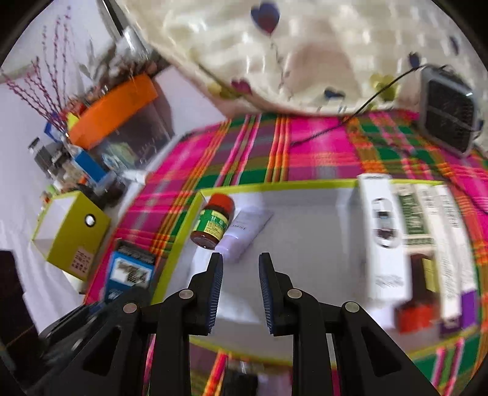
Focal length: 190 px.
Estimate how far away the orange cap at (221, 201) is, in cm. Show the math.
Actual span ≈ 2.7 cm
Edges: (210, 196), (233, 207)
Span in the image = sqrt((233 - 210)^2 + (207 - 196)^2) = 25 px
Distance from the camera = focal length * actual span / span in the image = 190 * 2.7 / 25 = 20.5 cm
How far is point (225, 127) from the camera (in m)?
0.409
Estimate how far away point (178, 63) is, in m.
0.264
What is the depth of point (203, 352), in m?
0.128
